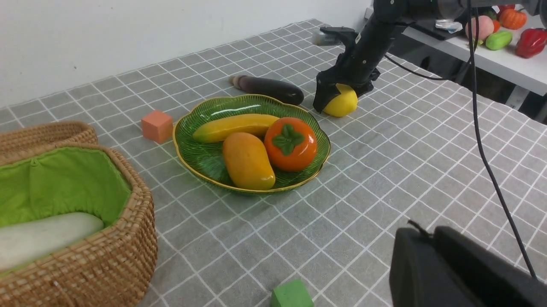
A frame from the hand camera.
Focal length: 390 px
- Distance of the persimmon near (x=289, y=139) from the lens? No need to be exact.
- 0.58 meters
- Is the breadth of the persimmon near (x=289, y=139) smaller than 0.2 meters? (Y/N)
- Y
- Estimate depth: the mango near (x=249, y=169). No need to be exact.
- 0.54 meters
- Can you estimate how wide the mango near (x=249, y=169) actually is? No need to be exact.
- 0.06 meters
